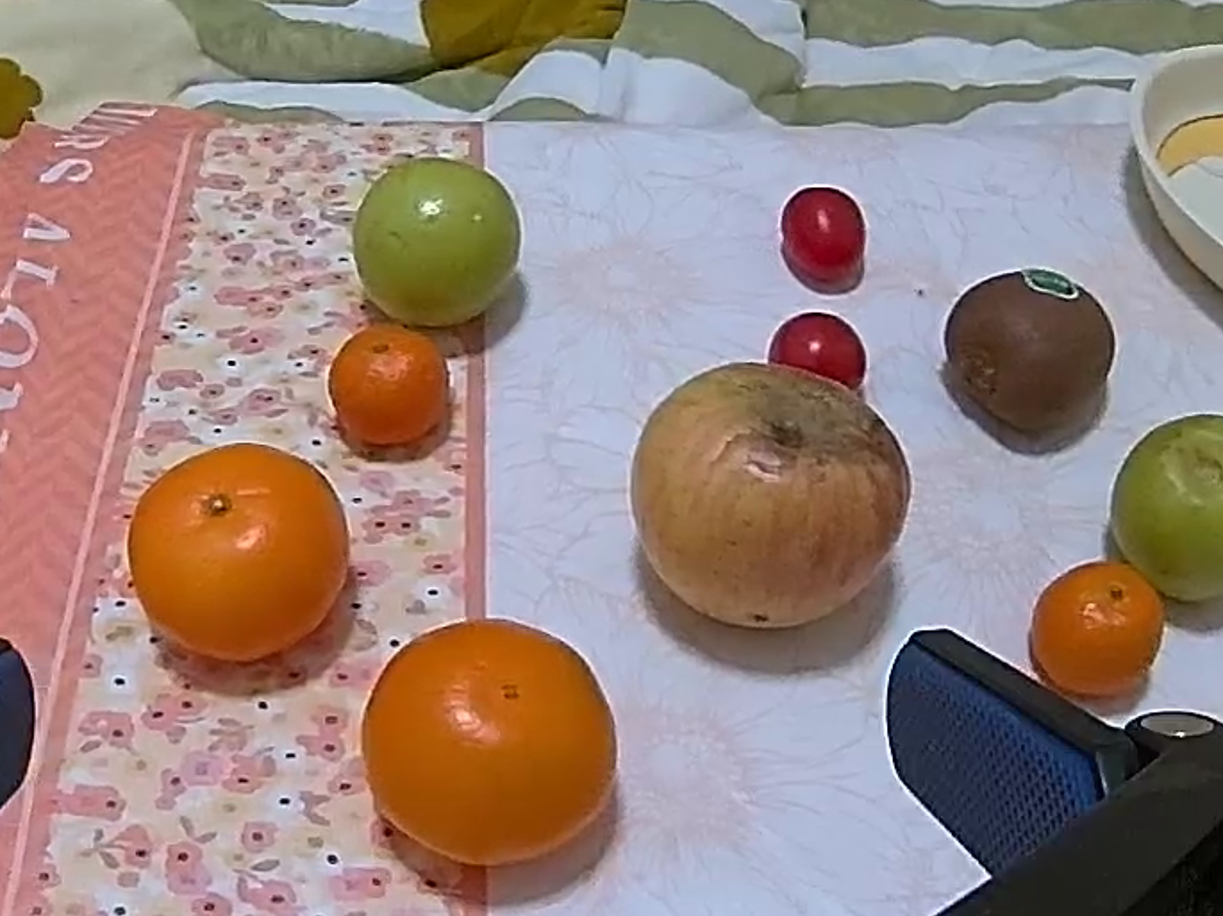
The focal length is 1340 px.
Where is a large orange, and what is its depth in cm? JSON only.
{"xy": [488, 734], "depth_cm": 28.5}
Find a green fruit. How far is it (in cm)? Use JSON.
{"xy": [440, 234], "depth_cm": 41.8}
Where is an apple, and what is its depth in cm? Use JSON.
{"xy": [1193, 507], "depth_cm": 33.3}
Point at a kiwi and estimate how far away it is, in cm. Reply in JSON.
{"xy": [1023, 347], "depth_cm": 38.8}
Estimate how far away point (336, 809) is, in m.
0.317
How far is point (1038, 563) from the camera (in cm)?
36.8
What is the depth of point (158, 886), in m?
0.300
